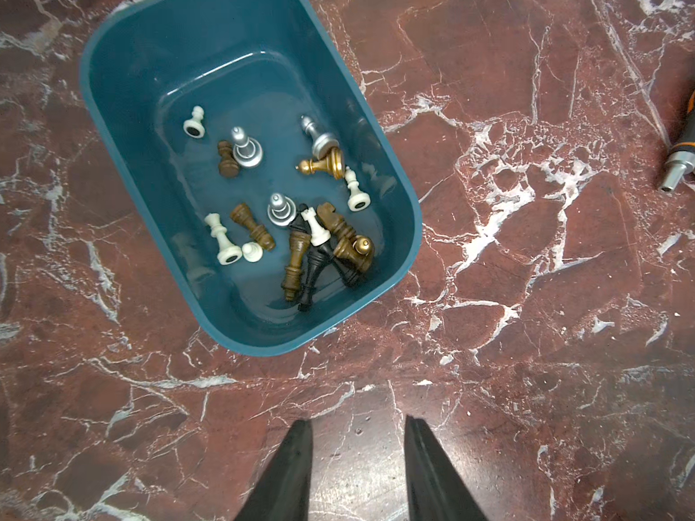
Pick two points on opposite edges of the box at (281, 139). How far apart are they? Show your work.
Real size ~ 16.7 cm
Edges: (140, 214), (363, 96)
Apparent size = sqrt((363 - 140)**2 + (214 - 96)**2) = 252 px
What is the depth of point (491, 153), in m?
0.295
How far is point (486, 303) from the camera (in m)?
0.279
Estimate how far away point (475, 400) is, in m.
0.268
